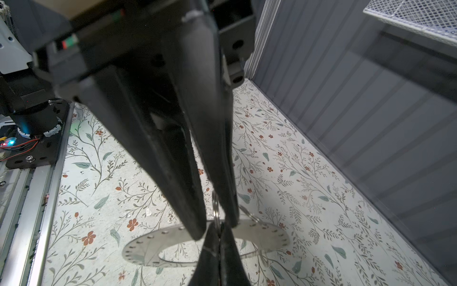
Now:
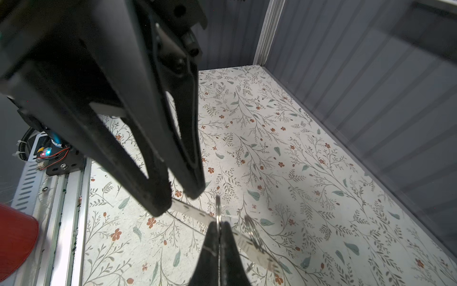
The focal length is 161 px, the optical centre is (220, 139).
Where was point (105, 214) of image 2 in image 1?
[77, 214]
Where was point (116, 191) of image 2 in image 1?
[92, 189]
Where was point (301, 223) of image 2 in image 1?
[291, 227]
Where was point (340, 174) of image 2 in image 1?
[324, 181]
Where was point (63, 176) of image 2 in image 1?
[27, 170]
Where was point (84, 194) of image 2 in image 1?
[53, 191]
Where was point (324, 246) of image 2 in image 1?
[313, 250]
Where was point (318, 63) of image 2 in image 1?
[302, 79]
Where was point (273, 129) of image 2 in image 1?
[261, 136]
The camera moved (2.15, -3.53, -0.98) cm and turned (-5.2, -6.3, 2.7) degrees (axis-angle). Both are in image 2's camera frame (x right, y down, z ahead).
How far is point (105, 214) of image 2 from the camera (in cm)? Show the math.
Same point in image 1: (77, 214)
Lens distortion: small, but non-square pixels can throw off triangulation
Estimated depth ≈ 32.7 cm
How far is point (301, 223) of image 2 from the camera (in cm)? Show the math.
Same point in image 1: (291, 227)
Lens distortion: small, but non-square pixels can throw off triangulation
Estimated depth ≈ 36.1 cm
